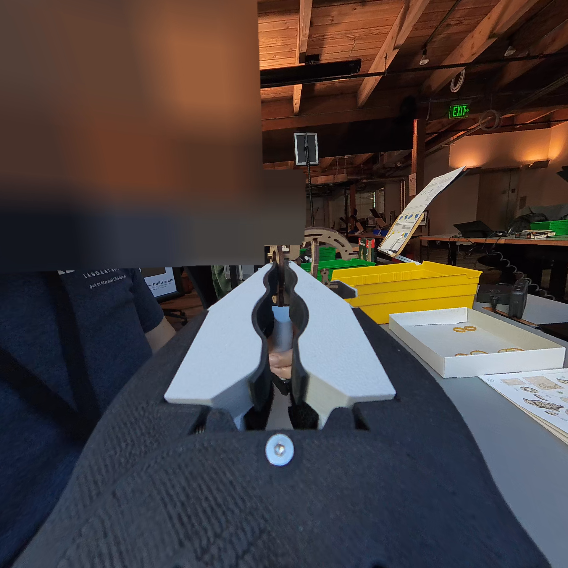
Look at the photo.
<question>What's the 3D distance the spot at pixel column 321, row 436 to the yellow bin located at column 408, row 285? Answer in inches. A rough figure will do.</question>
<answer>Around 21 in.</answer>
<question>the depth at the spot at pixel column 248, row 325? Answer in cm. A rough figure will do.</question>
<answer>Around 9 cm.</answer>
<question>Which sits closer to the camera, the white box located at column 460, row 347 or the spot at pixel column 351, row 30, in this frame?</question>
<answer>The white box located at column 460, row 347.</answer>
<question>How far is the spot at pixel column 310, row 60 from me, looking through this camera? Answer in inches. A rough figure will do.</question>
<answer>Around 131 in.</answer>
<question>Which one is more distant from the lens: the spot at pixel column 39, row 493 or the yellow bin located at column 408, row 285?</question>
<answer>The yellow bin located at column 408, row 285.</answer>
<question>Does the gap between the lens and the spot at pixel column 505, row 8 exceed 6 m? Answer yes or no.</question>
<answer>No.</answer>
